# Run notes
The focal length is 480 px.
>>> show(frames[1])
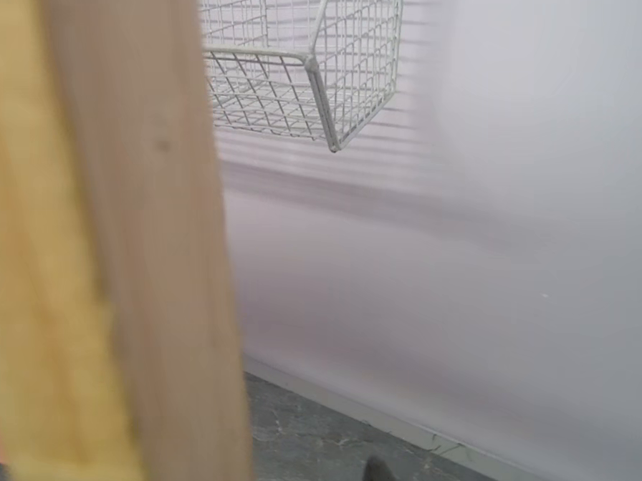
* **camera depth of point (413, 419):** 440mm
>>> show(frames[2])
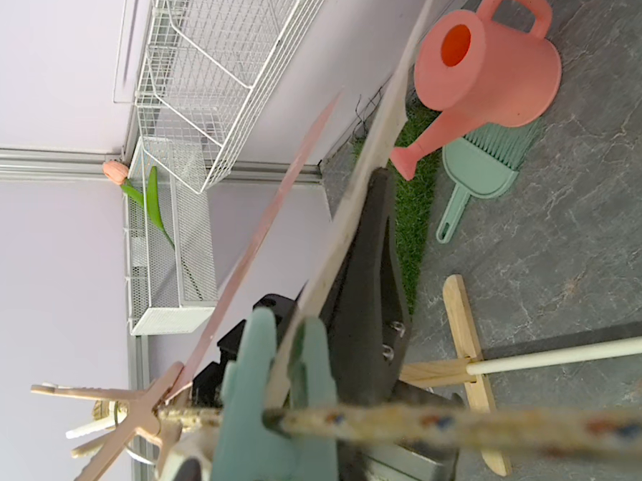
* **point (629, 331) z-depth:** 490mm
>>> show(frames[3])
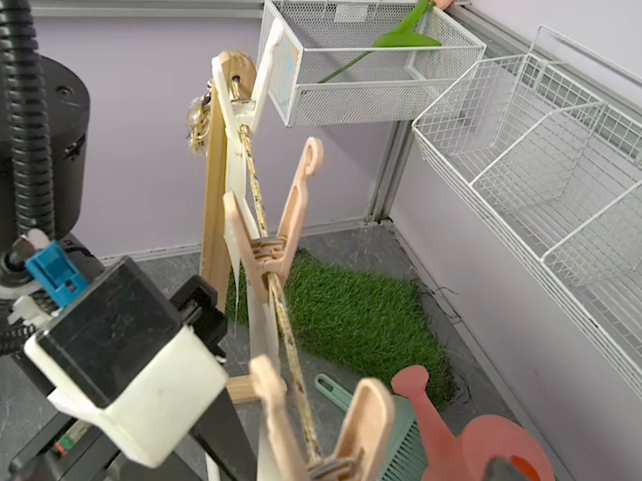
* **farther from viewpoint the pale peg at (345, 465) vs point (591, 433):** Point (591, 433)
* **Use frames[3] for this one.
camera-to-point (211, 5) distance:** 615mm
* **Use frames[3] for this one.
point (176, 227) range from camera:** 826mm
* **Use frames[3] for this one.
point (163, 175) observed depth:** 754mm
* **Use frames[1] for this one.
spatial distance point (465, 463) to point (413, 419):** 50mm
